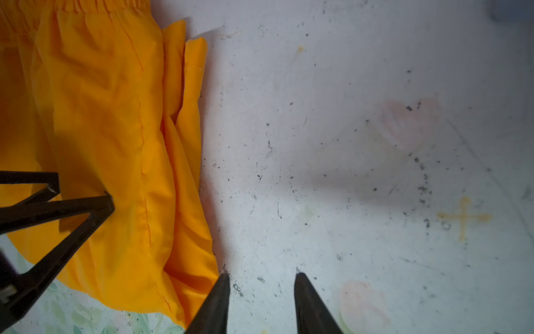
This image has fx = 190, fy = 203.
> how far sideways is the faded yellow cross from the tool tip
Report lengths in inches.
right 5.1
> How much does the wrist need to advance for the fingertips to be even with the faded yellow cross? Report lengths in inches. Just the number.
1.3
